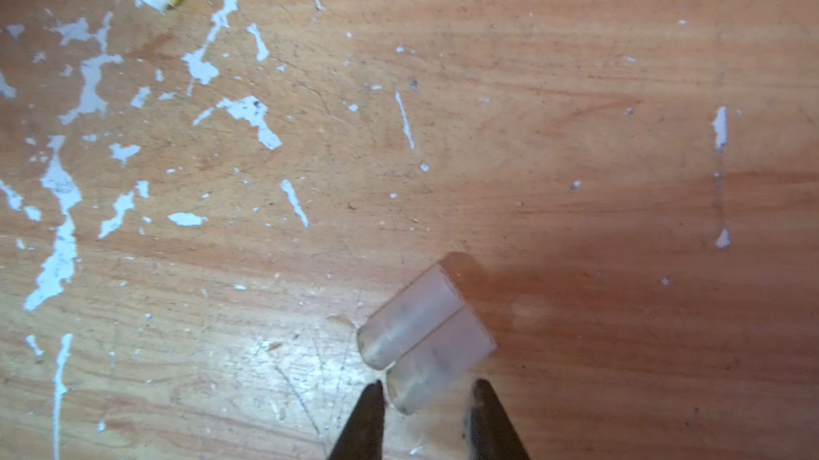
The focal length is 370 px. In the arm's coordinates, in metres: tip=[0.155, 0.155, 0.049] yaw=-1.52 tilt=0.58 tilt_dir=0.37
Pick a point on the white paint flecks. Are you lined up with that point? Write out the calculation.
White paint flecks: pixel (60, 188)
Going straight down, the gripper lands at: (439, 362)
Error right in the picture ≈ -0.166 m
Error up in the picture ≈ 0.056 m
Picture right, in the arm's axes = (cos(yaw), sin(yaw)) = (cos(-1.52), sin(-1.52)) = (0.051, -0.999)
Picture up, in the arm's axes = (-sin(yaw), cos(yaw)) = (0.999, 0.051)
Move = error right × picture right + error up × picture up = -0.166 × (0.051, -0.999) + 0.056 × (0.999, 0.051) = (0.047, 0.169) m
Target = tip + move = (0.155, 0.155) + (0.047, 0.169) = (0.202, 0.324) m
Distance to move = √(0.047² + 0.169²) = 0.175 m
Lined up (within 0.02 m)? 0.175 ≥ 0.02, so no
